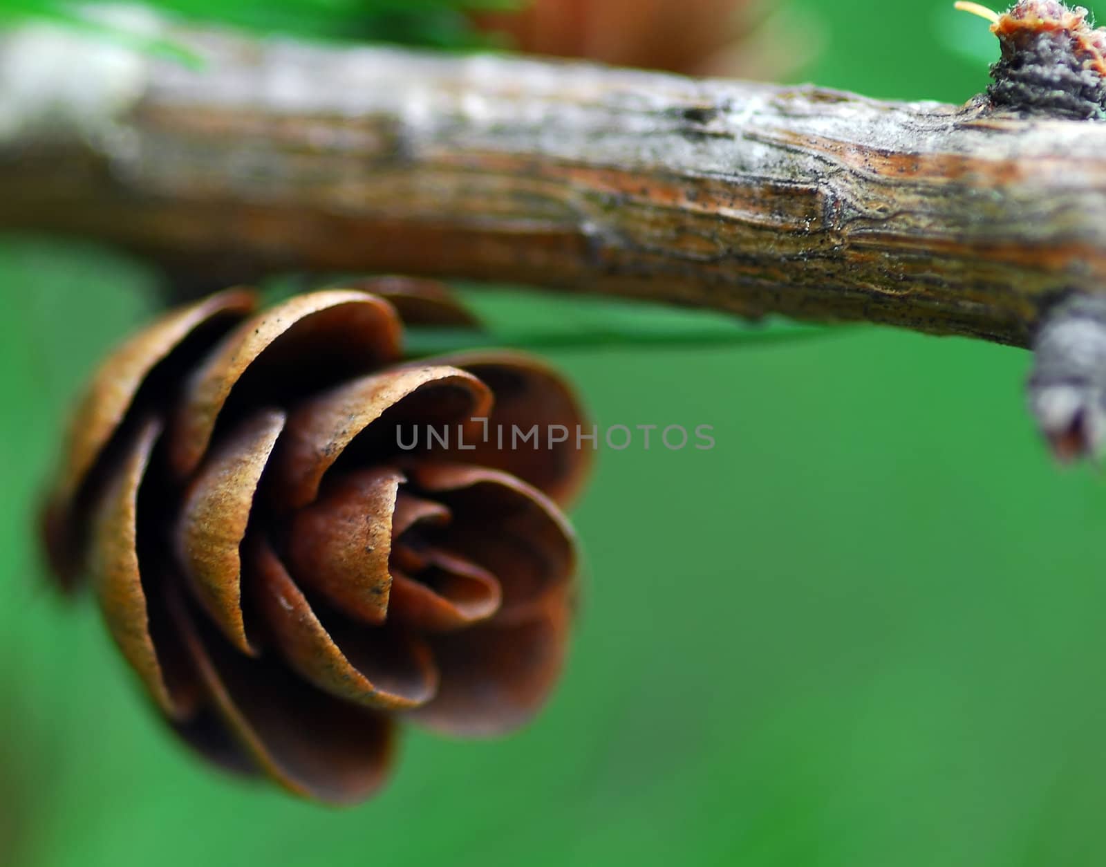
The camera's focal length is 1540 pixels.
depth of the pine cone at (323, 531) 45 mm
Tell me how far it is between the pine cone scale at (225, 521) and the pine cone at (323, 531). 3 mm
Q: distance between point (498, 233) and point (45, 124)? 20 mm
